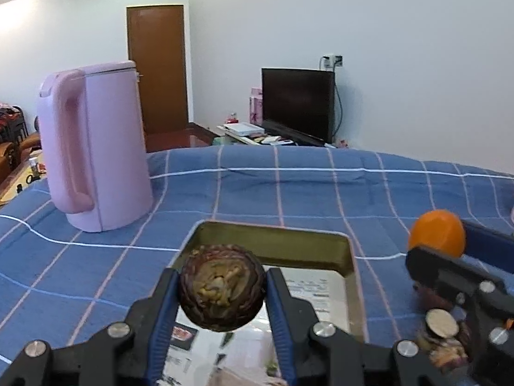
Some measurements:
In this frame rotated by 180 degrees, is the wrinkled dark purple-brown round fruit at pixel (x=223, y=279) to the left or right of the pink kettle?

Left

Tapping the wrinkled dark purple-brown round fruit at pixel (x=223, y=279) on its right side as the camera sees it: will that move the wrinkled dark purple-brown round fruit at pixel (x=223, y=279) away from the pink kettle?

No

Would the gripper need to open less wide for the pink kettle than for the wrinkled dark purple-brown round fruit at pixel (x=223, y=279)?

No

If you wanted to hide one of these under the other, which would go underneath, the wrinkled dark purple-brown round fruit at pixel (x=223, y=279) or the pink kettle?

The wrinkled dark purple-brown round fruit

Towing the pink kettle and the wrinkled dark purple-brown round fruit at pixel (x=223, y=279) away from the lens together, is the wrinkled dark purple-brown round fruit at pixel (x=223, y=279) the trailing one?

Yes

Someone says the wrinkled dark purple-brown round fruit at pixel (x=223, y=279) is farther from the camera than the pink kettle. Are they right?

No

